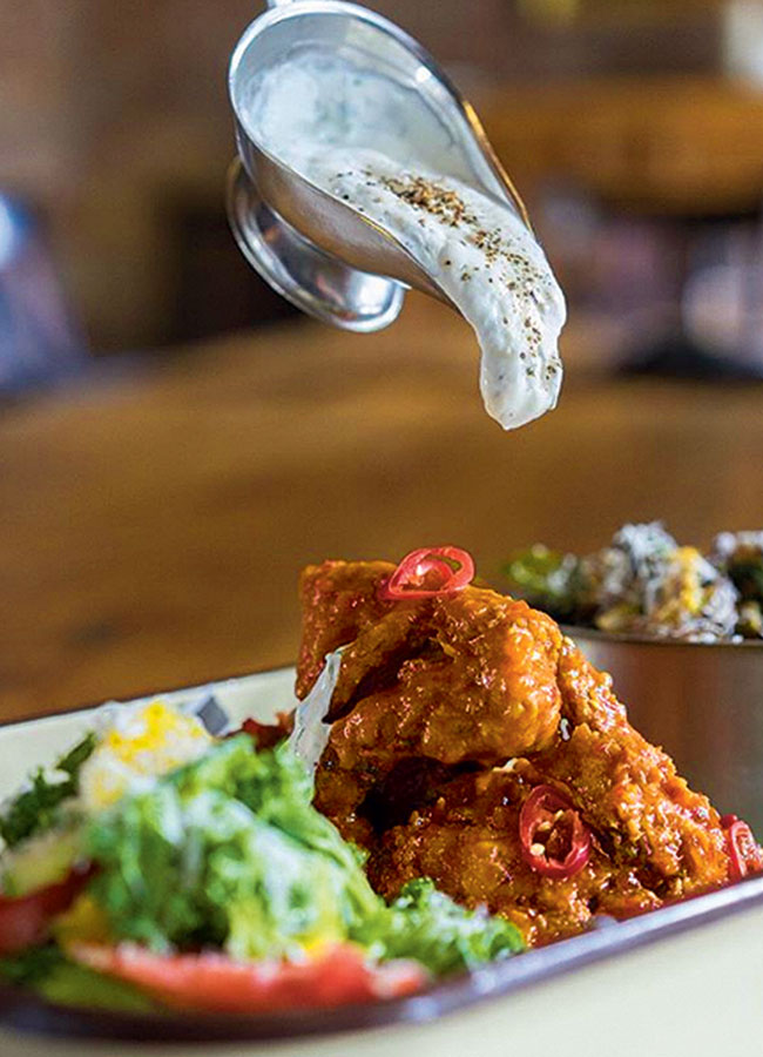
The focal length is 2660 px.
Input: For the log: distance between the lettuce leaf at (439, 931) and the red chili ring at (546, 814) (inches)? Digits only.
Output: 4.2
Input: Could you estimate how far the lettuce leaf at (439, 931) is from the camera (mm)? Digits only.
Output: 709
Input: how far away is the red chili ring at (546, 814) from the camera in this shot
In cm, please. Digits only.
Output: 80.8
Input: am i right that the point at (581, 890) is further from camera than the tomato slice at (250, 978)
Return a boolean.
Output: True
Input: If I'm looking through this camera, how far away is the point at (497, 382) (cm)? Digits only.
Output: 87.0
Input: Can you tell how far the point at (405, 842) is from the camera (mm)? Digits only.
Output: 808
